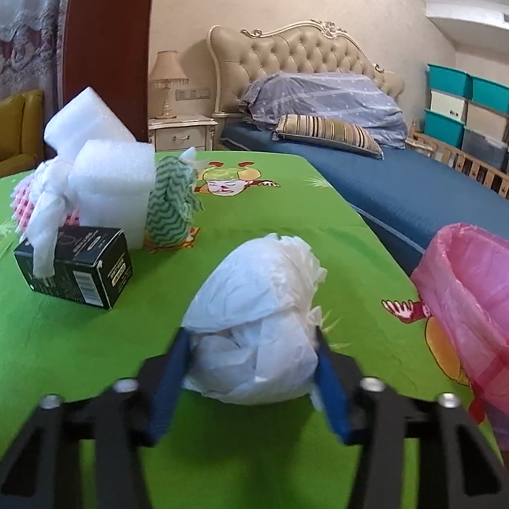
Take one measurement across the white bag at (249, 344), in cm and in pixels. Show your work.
True size ≈ 6.9 cm
Opposite edges: (243, 404), (260, 238)
Size in pixels = sqrt((260 - 243)^2 + (404 - 238)^2) = 167 px
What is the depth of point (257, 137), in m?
1.367
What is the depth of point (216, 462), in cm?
9.5
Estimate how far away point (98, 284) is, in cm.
14.4
